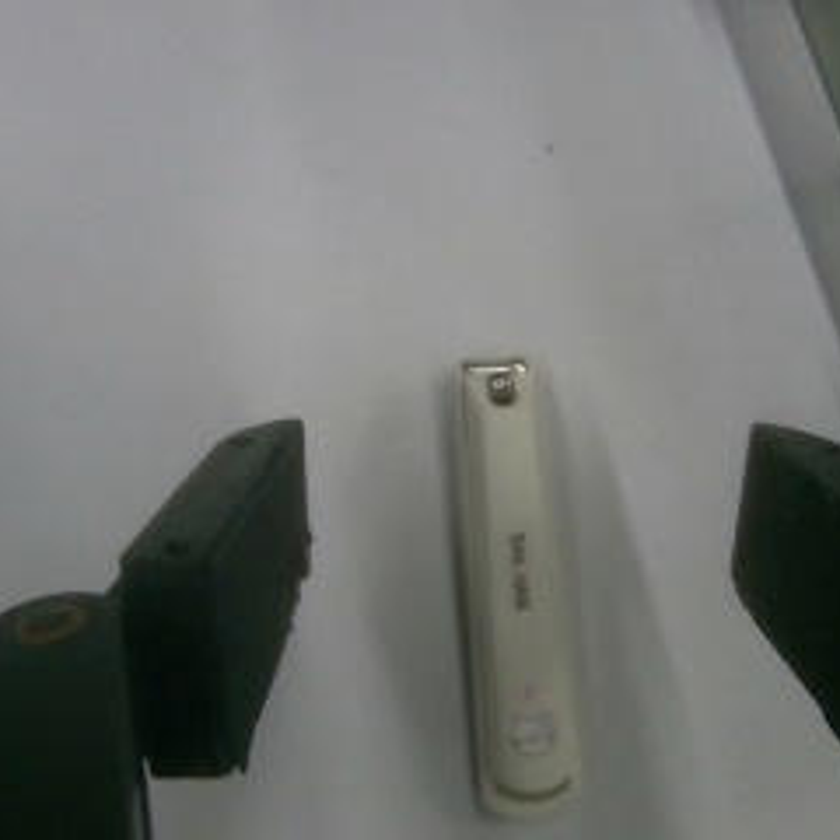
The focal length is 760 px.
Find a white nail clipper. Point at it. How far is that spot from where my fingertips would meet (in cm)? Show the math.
Where the fingertips would meet: pixel (513, 464), depth ~ 11.2 cm
White nail clipper: pixel (512, 565), depth ~ 11.7 cm
Forward = object depth - fingertip depth = 11.7 - 11.2 = 0.5 cm
Right of the fingertips ~ 0.0 cm
Down from the fingertips ~ 1.6 cm
Distance = sqrt(forward**2 + right**2 + down**2) = sqrt(0.5**2 + 0.0**2 + 1.6**2) = 1.7 cm
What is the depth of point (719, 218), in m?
0.14
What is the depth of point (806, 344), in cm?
13.9
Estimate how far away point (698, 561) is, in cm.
13.0
